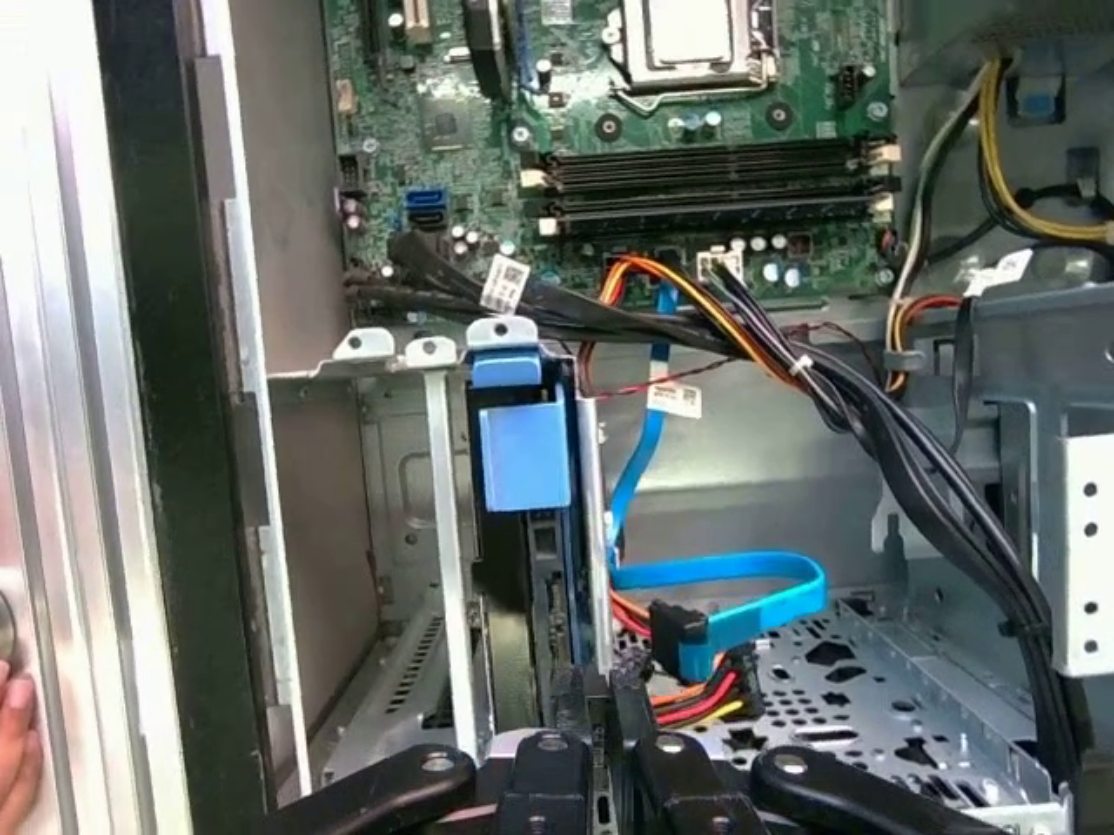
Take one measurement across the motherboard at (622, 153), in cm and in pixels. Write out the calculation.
Actual size ≈ 23.7 cm
Endpoints: (338, 153), (897, 153)
Size in pixels = 897 − 338 = 559 px
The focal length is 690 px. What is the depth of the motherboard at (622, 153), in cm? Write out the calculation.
Distance = focal length × actual size / size in pixels = 690 × 23.7 / 559 = 29.3 cm
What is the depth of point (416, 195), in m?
0.297
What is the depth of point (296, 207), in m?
0.253
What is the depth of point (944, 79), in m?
0.302
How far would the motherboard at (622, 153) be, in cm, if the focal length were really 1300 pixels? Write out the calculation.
Distance = focal length × actual size / size in pixels = 1300 × 23.7 / 559 = 55.1 cm
